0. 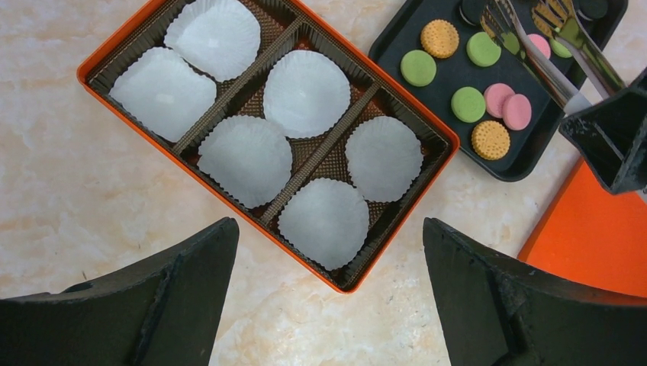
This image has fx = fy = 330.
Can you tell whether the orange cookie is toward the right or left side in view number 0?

Right

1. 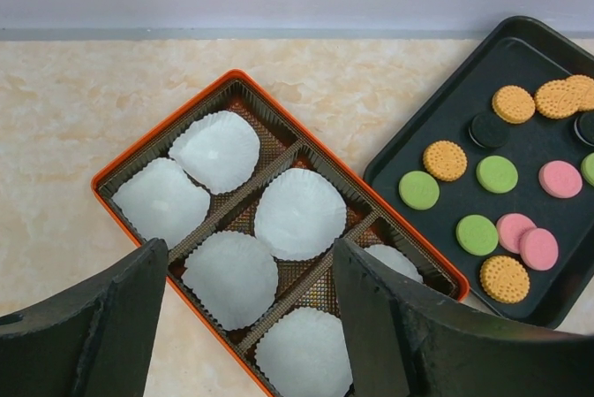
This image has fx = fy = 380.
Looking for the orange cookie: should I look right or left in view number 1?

Right

